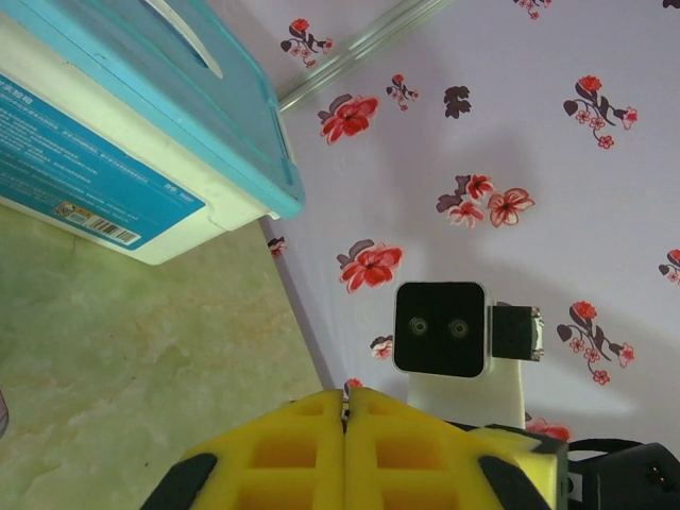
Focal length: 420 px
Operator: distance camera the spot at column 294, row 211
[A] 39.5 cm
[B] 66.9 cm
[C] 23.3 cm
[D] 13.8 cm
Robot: A
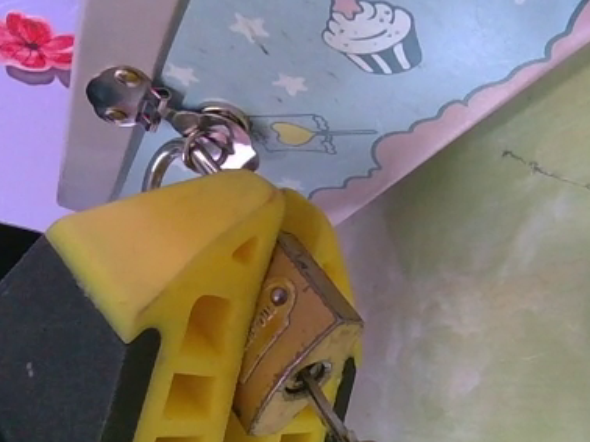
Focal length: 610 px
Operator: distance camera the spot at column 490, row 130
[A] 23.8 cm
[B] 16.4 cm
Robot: B
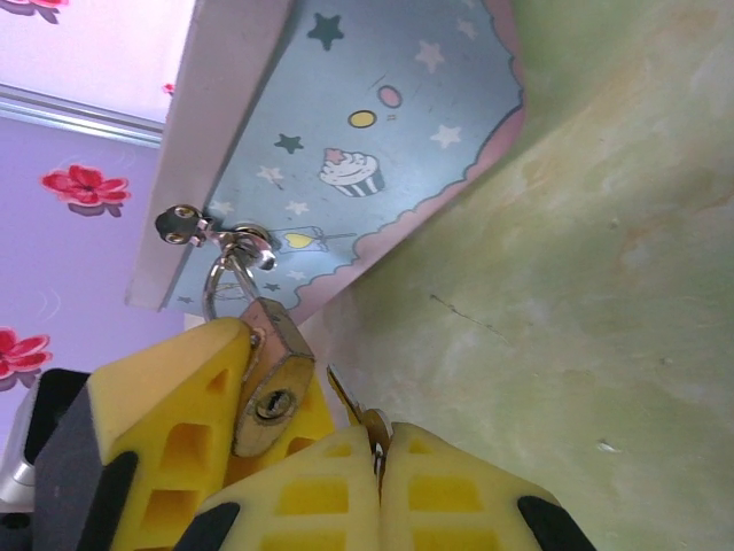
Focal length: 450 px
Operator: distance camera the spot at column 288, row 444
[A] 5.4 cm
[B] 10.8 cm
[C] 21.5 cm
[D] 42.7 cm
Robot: B
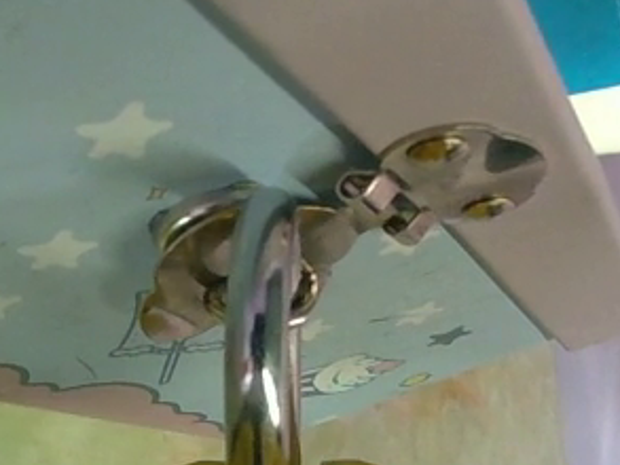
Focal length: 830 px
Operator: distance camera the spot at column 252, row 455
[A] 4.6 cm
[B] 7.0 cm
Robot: B
